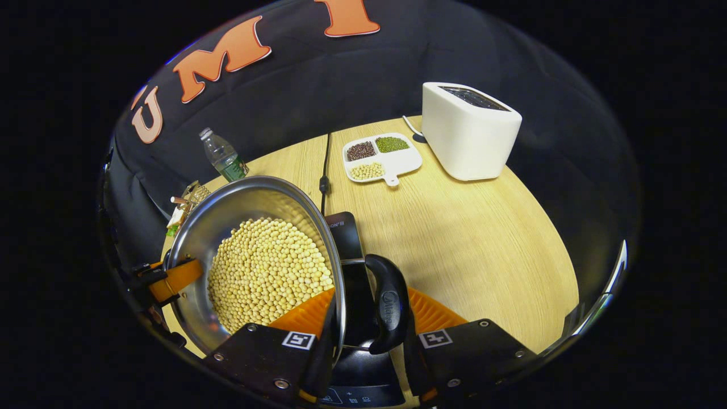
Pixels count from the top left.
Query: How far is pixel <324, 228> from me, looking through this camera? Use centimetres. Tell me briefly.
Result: Depth: 12.7 cm.
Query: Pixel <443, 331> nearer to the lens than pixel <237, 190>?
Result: yes
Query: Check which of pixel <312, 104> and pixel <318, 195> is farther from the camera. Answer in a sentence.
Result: I think pixel <312, 104>.
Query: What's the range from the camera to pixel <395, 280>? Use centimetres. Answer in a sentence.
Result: I'd estimate 11.9 cm.
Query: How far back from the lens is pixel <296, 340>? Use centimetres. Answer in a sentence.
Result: I'd say 6.5 cm.
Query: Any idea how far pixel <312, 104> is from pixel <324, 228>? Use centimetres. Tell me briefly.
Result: approx 50.7 cm
